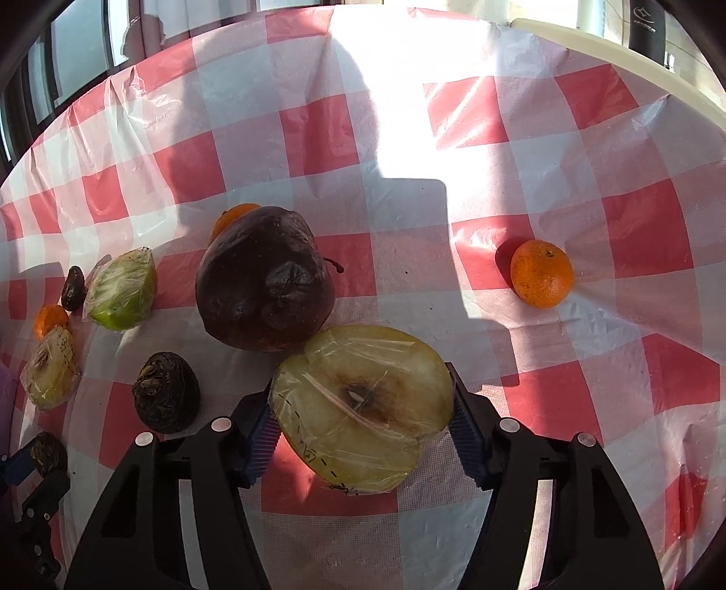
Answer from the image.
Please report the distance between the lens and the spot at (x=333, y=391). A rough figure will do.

The depth is 3 in.

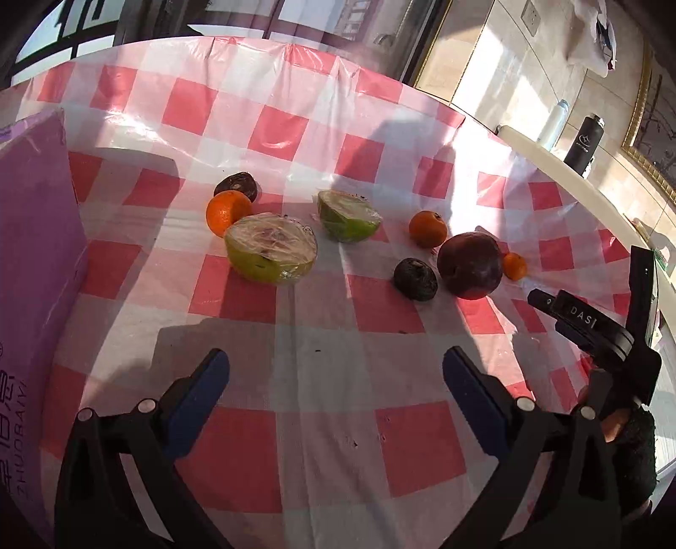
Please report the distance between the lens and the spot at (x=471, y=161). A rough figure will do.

The depth is 13 in.

